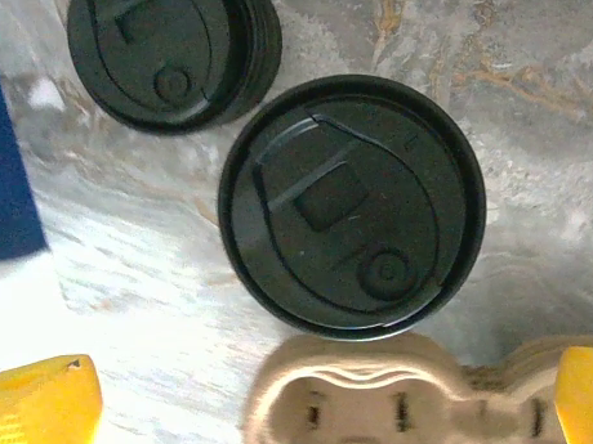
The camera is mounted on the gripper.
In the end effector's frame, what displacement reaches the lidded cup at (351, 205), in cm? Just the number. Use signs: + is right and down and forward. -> [1, 0, 7]
